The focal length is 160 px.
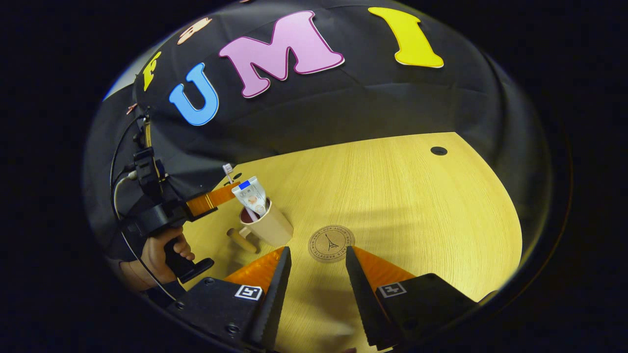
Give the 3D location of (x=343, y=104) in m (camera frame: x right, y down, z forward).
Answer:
(0.094, -0.281, 0.452)

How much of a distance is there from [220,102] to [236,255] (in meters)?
0.607

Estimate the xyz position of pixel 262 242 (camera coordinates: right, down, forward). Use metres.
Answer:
(-0.125, 0.169, 0.341)

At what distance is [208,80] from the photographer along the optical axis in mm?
376

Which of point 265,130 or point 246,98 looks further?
point 265,130

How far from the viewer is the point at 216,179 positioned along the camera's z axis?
34.38 inches

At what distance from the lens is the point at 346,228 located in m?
0.302

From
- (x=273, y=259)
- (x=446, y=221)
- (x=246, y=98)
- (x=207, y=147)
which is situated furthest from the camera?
(x=207, y=147)

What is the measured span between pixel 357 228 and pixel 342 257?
7.5cm

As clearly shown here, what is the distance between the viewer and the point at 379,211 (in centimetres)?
30.5

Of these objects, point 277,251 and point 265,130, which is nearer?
point 277,251

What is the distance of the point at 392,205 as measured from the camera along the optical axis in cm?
30.1

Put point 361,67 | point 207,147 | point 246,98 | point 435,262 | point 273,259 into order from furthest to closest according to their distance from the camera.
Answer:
point 207,147
point 246,98
point 361,67
point 435,262
point 273,259

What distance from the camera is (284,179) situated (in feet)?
1.803

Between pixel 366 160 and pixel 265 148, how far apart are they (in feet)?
1.460

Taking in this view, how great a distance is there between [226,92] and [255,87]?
126 mm

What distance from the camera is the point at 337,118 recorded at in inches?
19.81

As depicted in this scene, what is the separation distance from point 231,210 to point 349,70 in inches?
25.67

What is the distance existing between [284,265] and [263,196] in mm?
183

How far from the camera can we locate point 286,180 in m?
0.544

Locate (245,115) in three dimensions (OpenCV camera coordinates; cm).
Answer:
(-26.9, -28.8, 52.6)

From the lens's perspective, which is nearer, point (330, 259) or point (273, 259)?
point (273, 259)

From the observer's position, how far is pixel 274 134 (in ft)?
1.975
